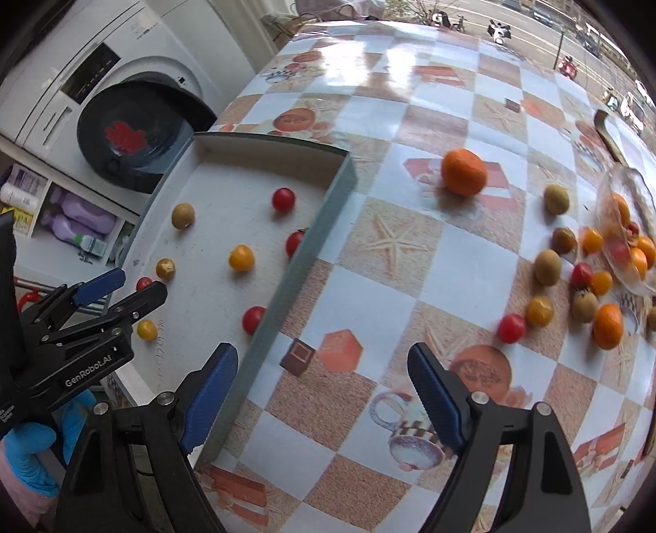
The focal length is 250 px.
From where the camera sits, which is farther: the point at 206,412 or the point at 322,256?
the point at 322,256

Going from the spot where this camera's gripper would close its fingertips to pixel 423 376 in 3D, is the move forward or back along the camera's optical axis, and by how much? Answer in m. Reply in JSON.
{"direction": "back", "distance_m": 0.037}

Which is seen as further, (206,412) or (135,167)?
(135,167)

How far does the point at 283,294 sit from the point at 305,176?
0.114 meters

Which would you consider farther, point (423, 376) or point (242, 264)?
point (242, 264)

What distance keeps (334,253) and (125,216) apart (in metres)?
0.948

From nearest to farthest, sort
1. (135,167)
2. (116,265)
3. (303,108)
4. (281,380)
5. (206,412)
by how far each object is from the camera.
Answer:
(206,412)
(281,380)
(303,108)
(135,167)
(116,265)

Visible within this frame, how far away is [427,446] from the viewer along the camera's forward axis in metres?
0.140

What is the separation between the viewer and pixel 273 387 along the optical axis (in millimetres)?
182

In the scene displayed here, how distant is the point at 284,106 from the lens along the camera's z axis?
256 mm

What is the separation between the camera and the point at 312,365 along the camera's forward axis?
0.177 m

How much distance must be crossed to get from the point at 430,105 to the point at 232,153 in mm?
226

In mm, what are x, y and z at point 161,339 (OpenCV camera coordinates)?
(-166, 61, 218)

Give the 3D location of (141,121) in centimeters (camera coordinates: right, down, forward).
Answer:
(-43.2, -38.1, 39.5)

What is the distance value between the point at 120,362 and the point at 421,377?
15.5 cm

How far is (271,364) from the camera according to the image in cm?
18.7

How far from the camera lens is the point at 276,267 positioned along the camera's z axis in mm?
201

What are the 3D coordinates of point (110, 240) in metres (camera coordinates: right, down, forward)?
(-0.824, -0.156, 0.719)

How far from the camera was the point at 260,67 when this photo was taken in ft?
2.574

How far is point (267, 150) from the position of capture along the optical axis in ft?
0.717

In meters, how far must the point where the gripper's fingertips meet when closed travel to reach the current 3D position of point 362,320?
0.054

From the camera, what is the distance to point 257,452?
0.562 ft

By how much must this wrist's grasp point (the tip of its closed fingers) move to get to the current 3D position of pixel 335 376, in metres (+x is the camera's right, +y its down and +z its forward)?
(0.008, 0.032, 0.042)

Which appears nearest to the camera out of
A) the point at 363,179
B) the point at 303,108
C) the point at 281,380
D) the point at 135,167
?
the point at 281,380

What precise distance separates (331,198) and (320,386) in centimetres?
13.5

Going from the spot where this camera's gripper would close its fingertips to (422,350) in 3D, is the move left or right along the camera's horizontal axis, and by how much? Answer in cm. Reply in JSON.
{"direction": "right", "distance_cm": 4.3}

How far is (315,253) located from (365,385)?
4.08 inches
